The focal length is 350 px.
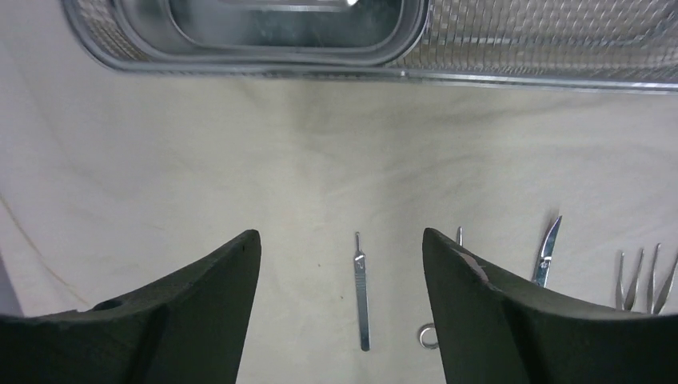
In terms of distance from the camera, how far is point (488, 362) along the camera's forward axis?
8.2 centimetres

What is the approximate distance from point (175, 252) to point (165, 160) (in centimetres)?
8.1

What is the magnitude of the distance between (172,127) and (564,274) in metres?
0.33

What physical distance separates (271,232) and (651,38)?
0.29 m

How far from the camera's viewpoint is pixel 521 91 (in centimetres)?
23.0

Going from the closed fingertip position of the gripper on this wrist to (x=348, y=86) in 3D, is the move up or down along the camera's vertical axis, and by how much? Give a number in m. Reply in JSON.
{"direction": "up", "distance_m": 0.091}

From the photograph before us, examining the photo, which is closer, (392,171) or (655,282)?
(392,171)

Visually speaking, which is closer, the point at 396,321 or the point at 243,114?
the point at 243,114

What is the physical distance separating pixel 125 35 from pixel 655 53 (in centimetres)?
31.5

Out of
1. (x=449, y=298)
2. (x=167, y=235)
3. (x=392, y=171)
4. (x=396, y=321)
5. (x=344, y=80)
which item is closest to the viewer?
(x=449, y=298)

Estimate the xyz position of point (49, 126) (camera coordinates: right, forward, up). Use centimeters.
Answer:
(-21.5, 24.9, 4.9)

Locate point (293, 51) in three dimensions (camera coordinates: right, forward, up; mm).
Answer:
(-33, 218, 90)

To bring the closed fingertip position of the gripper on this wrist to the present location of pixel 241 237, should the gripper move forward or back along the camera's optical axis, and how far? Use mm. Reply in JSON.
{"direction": "back", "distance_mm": 19}

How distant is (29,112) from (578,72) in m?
0.38

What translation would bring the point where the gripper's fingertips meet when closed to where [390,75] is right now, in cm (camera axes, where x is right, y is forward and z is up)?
(3.2, 7.7, 9.5)

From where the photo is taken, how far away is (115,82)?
0.776ft

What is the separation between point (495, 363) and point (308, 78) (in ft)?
0.65

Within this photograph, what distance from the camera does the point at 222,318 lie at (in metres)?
0.10

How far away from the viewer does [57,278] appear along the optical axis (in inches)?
12.03

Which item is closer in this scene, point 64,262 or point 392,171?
point 392,171

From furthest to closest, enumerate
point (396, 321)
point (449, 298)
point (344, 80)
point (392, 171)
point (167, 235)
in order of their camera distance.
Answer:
point (396, 321), point (167, 235), point (392, 171), point (344, 80), point (449, 298)

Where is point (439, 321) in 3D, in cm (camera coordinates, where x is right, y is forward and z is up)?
(3.4, 12.3, -4.6)

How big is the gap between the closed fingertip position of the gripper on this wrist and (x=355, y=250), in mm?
136

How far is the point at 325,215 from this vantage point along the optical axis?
271 millimetres

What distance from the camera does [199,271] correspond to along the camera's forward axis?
0.315 feet

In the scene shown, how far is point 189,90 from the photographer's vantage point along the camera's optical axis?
23.7 centimetres

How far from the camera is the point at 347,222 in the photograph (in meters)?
0.27
